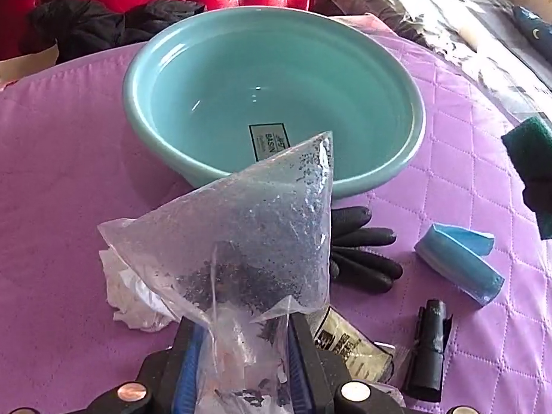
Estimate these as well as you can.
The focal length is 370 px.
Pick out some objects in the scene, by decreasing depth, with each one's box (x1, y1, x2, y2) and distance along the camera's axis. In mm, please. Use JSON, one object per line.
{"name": "turquoise plastic basin", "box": [123, 7, 425, 198], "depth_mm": 395}
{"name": "black glove", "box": [330, 206, 403, 293], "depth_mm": 287}
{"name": "light blue folded case", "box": [415, 223, 504, 305], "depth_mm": 283}
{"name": "crumpled white tissue", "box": [99, 249, 179, 332], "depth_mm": 251}
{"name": "black cylindrical flashlight", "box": [403, 299, 452, 403], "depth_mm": 238}

